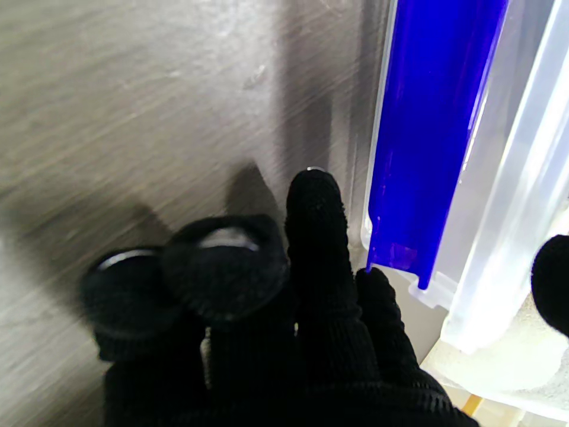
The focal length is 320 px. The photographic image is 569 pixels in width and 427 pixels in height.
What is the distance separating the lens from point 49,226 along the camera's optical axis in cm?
7.9

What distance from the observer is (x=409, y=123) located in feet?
0.352

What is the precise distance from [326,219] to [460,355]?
0.403 metres

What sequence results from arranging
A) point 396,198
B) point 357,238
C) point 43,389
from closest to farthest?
point 43,389
point 396,198
point 357,238

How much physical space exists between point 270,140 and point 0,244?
73 millimetres

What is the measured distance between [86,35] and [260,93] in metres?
0.045

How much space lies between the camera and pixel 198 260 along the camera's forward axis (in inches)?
2.34

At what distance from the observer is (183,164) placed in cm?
9.3

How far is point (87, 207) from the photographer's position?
82mm

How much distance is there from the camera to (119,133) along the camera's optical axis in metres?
0.080

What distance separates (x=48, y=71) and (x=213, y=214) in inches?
2.13

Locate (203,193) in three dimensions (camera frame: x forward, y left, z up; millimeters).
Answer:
(101, 24, 6)

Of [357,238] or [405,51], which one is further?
[357,238]

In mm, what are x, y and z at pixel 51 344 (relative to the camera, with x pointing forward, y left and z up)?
(90, 60, -34)

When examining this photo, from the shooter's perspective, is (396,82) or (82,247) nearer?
(82,247)

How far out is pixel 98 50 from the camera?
7.1 cm

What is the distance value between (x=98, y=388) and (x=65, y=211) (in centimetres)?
6.0

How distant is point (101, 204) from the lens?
0.084 metres

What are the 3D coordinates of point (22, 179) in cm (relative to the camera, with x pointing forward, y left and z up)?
(7.2, 5.4, 0.7)

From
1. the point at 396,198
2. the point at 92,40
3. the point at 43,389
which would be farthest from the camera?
the point at 396,198

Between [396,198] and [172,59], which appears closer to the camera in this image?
[172,59]

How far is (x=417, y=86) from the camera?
102mm
